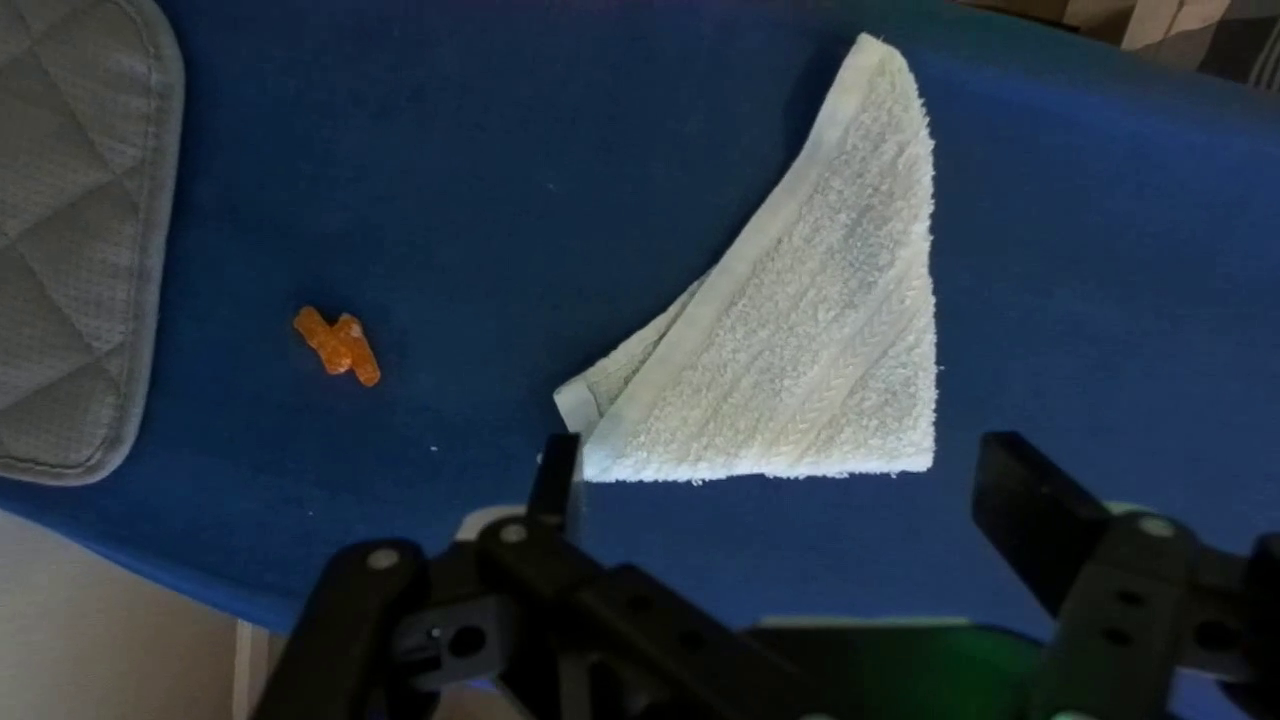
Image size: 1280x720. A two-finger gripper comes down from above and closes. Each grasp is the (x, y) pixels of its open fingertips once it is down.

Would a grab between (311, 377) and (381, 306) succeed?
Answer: Yes

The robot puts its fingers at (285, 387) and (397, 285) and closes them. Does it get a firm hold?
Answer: Yes

